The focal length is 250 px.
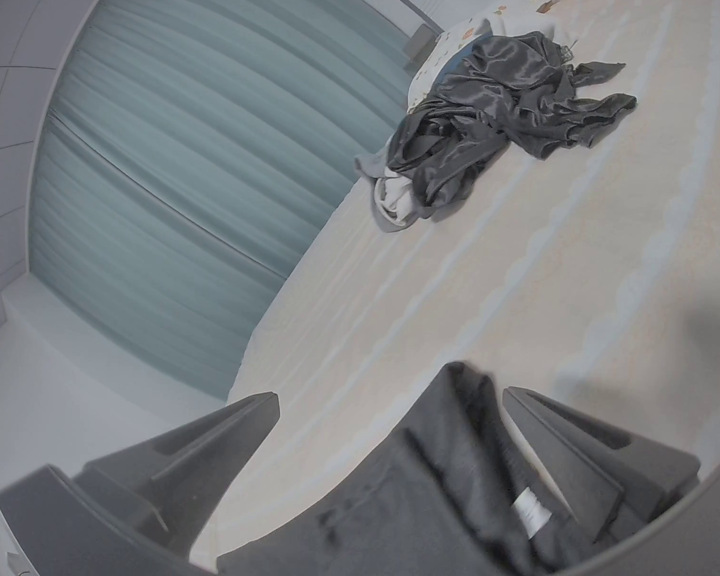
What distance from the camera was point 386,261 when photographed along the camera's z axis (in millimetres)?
378

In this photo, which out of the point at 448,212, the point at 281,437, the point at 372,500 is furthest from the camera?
the point at 281,437

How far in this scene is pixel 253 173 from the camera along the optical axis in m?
1.412

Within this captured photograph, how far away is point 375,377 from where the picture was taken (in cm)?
26.9

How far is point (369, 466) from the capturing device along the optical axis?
0.186m

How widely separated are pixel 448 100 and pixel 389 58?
1.347m

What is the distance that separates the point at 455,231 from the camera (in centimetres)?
26.8

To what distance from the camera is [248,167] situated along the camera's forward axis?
138.8 centimetres

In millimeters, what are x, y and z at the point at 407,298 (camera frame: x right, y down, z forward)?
(55, 13, 288)

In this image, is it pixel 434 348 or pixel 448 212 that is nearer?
pixel 434 348

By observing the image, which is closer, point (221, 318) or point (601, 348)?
point (601, 348)

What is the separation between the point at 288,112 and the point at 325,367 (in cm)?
146.5

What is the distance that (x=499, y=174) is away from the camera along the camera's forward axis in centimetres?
24.1

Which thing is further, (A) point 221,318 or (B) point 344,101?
(A) point 221,318

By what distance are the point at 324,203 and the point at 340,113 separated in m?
0.569

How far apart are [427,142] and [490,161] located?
8.7 centimetres

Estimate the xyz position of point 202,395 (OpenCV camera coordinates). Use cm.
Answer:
(-151.2, 102.9, 205.8)

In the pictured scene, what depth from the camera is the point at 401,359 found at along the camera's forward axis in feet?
0.808

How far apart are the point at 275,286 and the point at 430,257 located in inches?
69.08

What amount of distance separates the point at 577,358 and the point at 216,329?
247.9 cm

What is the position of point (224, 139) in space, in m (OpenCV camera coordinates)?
(-0.854, -0.890, 1.273)

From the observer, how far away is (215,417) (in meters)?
0.068

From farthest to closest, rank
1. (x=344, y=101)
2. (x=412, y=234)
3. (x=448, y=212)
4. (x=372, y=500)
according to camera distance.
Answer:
(x=344, y=101) → (x=412, y=234) → (x=448, y=212) → (x=372, y=500)
